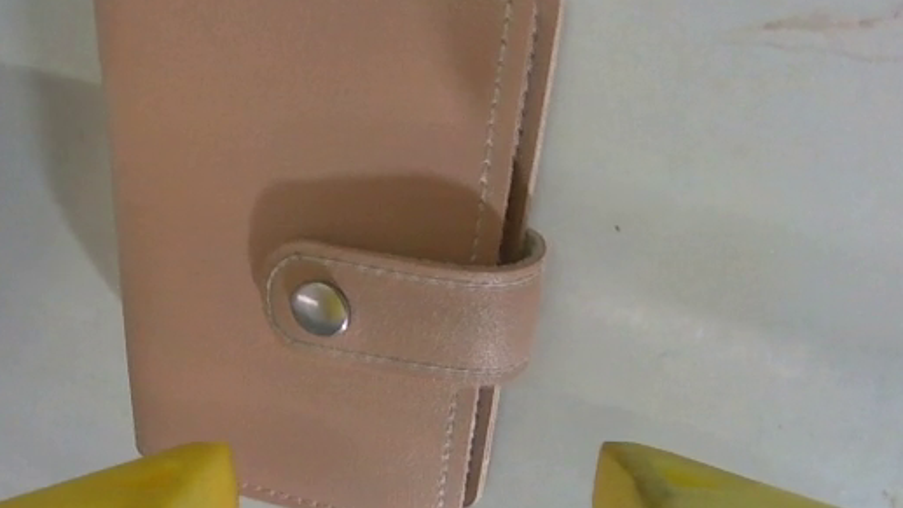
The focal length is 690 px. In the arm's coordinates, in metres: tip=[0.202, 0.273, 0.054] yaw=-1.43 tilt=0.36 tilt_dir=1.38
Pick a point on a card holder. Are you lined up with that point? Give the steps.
Card holder: pixel (327, 114)
Where the gripper would land: (459, 394)
Gap right in the image ≈ -0.023 m
Gap up in the image ≈ 0.045 m
Image right, in the arm's axes = (cos(yaw), sin(yaw)) = (cos(-1.43), sin(-1.43)) = (0.140, -0.990)
Image up, in the arm's axes = (-sin(yaw), cos(yaw)) = (0.990, 0.140)
Move = gap right × image right + gap up × image up = -0.023 × (0.140, -0.990) + 0.045 × (0.990, 0.140) = (0.041, 0.029) m
New position = tip + move = (0.202, 0.273) + (0.041, 0.029) = (0.243, 0.302) m
Length of the move = √(0.041² + 0.029²) = 0.050 m
Lined up (within 0.02 m)? 0.050 ≥ 0.02, so no
